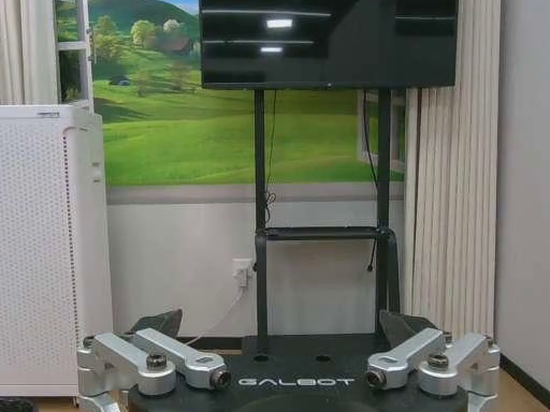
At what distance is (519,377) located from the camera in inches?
64.70

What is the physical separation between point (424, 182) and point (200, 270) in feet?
3.453

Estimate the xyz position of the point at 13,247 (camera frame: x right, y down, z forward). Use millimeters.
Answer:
(-882, 139, 1378)

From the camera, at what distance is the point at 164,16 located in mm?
1827

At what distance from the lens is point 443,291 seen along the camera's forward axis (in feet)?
5.887

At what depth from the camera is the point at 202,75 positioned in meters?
1.565

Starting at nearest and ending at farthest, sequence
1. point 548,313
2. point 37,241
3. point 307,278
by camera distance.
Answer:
1. point 37,241
2. point 548,313
3. point 307,278

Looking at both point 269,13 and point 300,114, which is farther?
point 300,114

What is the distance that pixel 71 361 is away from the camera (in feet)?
4.412

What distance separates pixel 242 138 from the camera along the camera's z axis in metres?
1.875

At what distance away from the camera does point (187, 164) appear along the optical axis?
1884 mm

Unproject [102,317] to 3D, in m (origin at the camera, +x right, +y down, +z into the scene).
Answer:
(-0.666, 0.430, 1.585)

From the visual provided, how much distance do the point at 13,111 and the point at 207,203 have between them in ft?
2.743

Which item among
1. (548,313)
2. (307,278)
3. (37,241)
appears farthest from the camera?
(307,278)

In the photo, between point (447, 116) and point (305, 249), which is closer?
point (447, 116)

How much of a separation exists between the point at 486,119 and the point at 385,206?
0.525 metres

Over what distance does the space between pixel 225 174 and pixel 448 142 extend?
3.108ft

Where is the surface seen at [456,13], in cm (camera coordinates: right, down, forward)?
(67.1, -71.6, 160.3)

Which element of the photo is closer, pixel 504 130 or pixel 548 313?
pixel 548 313

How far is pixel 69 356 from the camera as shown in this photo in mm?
1371

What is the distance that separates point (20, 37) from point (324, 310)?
68.91 inches

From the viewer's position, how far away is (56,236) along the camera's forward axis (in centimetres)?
137.6

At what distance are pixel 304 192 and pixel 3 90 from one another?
4.342ft
